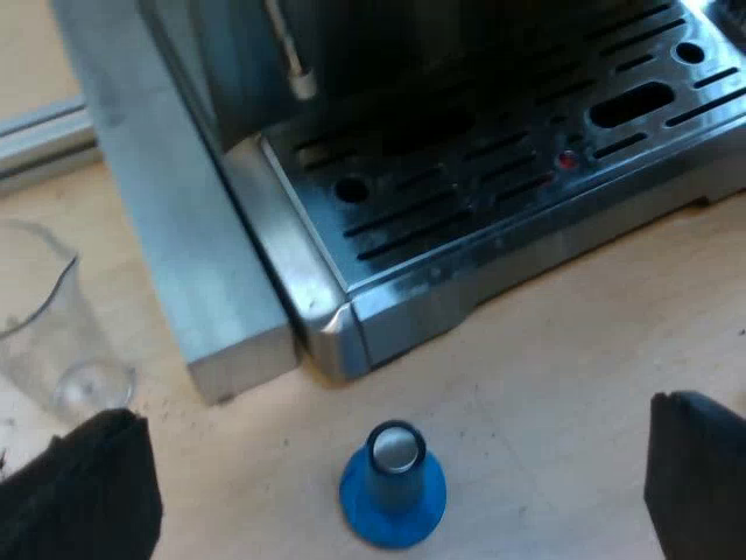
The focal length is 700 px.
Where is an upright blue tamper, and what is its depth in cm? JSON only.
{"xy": [394, 484], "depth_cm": 28.5}
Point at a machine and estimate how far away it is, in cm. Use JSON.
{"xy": [490, 198], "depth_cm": 36.2}
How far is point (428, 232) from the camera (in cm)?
35.1
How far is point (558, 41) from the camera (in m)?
0.422
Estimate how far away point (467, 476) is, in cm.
34.7
